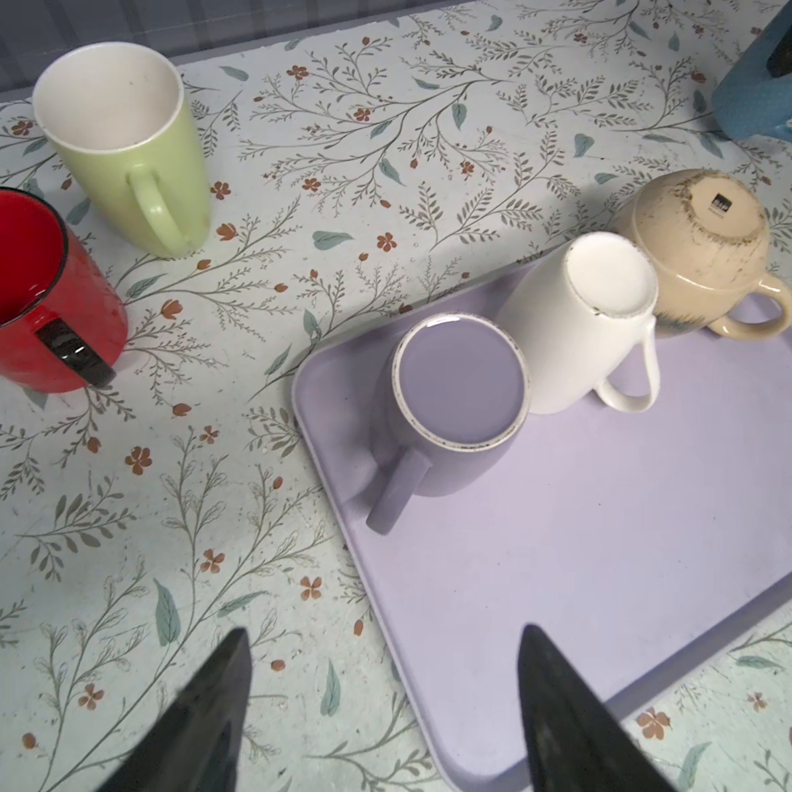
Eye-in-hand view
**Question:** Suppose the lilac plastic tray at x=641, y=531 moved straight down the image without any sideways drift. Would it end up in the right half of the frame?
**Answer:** yes

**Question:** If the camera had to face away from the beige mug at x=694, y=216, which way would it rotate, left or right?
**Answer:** left

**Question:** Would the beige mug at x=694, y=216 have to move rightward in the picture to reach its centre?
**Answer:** no

